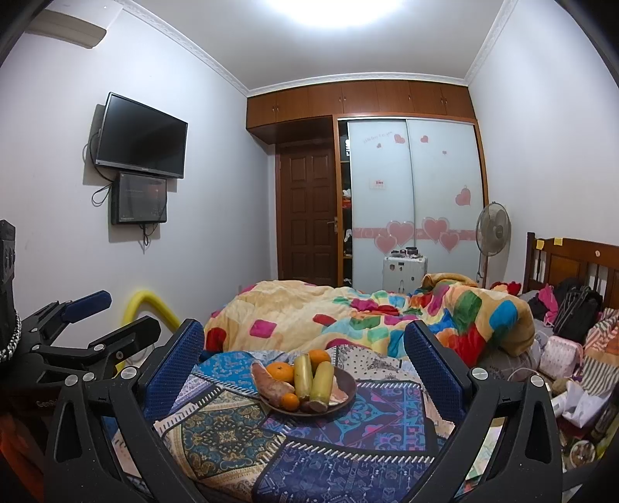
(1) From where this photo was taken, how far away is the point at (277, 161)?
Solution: 303.6cm
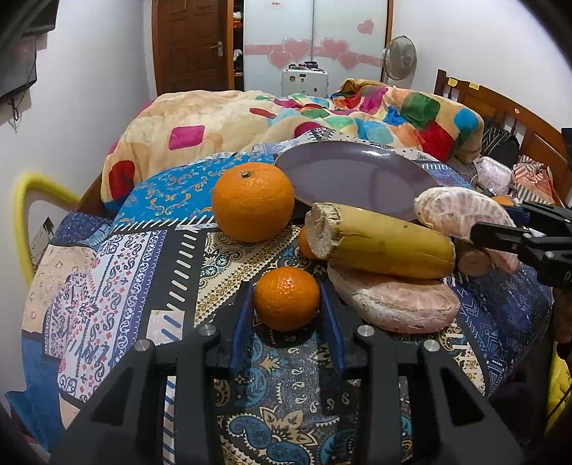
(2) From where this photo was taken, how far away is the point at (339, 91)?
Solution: 102.7cm
